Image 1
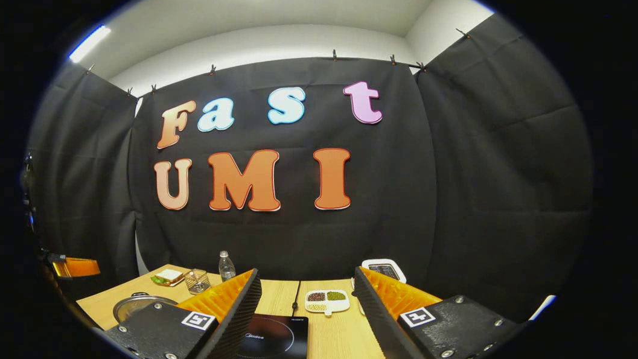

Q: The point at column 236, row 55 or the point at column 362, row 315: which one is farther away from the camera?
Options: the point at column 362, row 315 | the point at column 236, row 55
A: the point at column 236, row 55
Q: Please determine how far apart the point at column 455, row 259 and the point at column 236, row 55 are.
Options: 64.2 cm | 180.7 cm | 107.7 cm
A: 180.7 cm
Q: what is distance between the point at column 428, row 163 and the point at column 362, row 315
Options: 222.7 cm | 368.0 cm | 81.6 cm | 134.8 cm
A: 81.6 cm
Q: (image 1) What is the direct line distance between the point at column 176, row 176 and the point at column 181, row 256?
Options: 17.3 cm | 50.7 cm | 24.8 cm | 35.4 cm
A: 50.7 cm
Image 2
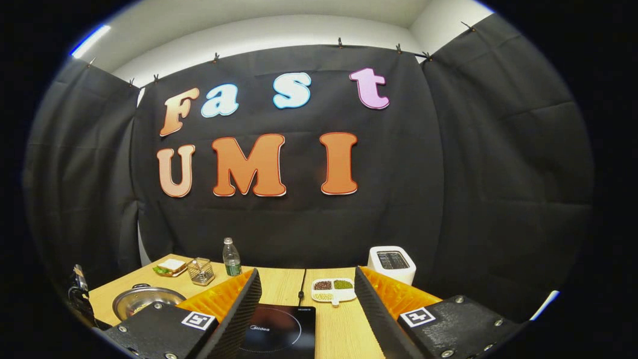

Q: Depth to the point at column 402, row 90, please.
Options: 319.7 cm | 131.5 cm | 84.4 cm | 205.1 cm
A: 84.4 cm
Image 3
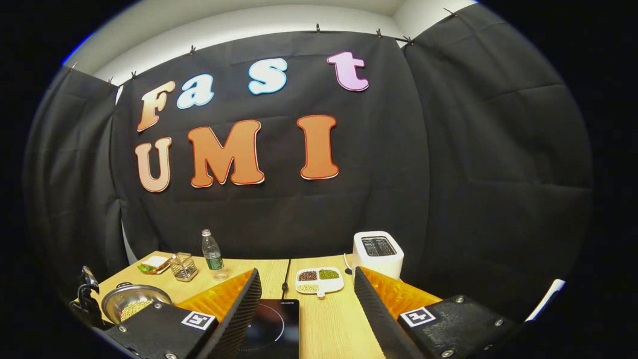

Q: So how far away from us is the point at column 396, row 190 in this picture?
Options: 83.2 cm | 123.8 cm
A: 83.2 cm
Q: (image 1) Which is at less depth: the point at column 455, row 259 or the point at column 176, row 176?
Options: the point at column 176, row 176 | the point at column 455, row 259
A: the point at column 455, row 259
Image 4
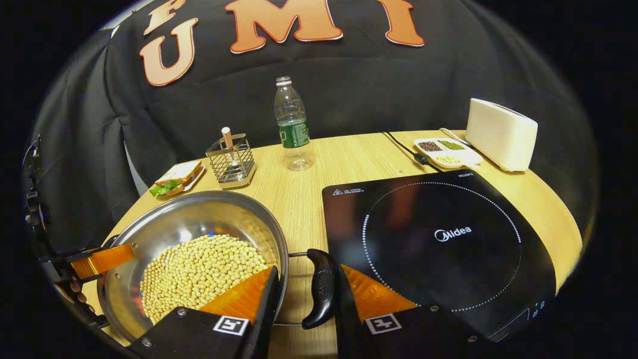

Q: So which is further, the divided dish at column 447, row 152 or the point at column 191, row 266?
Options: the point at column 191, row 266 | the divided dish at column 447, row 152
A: the divided dish at column 447, row 152
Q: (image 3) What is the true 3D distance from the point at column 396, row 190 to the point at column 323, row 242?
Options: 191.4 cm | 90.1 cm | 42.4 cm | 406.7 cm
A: 42.4 cm
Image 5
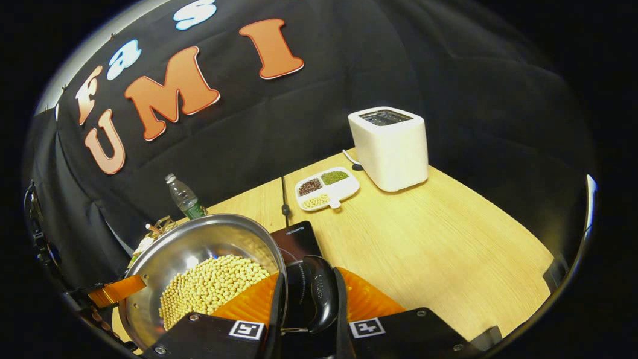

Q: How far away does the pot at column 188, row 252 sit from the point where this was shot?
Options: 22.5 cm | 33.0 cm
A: 22.5 cm
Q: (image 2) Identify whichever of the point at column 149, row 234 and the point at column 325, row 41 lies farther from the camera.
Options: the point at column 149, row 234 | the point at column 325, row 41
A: the point at column 325, row 41
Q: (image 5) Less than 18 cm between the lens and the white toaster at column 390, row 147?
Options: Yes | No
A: No
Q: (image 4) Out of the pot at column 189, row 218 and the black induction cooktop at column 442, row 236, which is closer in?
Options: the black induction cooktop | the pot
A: the black induction cooktop
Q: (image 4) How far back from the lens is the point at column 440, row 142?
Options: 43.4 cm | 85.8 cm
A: 43.4 cm
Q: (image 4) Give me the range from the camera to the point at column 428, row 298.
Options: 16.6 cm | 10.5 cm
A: 10.5 cm
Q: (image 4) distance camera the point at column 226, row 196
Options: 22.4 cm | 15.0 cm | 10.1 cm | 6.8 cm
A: 22.4 cm
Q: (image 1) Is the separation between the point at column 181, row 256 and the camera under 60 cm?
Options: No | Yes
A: No
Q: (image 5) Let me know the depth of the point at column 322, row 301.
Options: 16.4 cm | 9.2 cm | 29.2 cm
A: 9.2 cm
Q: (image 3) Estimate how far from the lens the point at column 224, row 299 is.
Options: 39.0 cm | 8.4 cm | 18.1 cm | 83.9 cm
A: 8.4 cm
